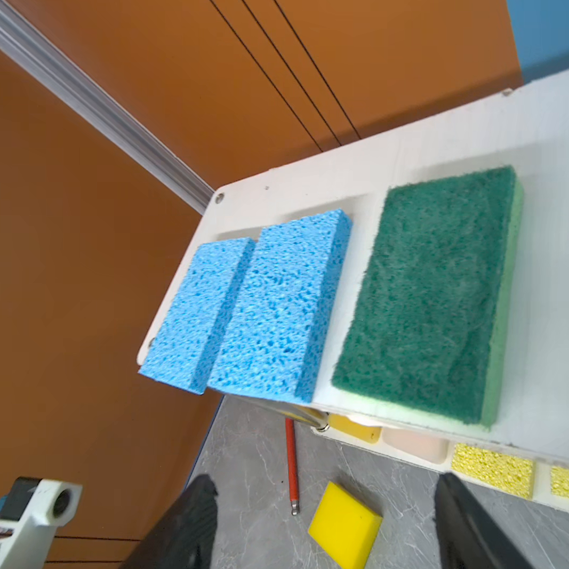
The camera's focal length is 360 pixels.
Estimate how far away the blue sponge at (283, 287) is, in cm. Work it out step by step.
Physical size ≈ 12.0 cm
Edges: (258, 397), (299, 219)
Size in pixels = √((299 − 258)² + (397 − 219)²) = 183 px
Depth = focal length × physical size / size in pixels = 360 × 12.0 / 183 = 23.6 cm
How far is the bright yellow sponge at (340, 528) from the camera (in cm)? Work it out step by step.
Physical size ≈ 8.9 cm
Edges: (314, 516), (373, 543)
Size in pixels = √((373 − 314)² + (543 − 516)²) = 65 px
Depth = focal length × physical size / size in pixels = 360 × 8.9 / 65 = 49.3 cm
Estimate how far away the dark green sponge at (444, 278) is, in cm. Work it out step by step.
Physical size ≈ 11.4 cm
Edges: (411, 407), (472, 173)
Size in pixels = √((472 − 411)² + (407 − 173)²) = 242 px
Depth = focal length × physical size / size in pixels = 360 × 11.4 / 242 = 17.0 cm
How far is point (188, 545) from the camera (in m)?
0.076
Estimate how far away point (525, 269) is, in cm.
16.8
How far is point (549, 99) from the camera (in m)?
0.205
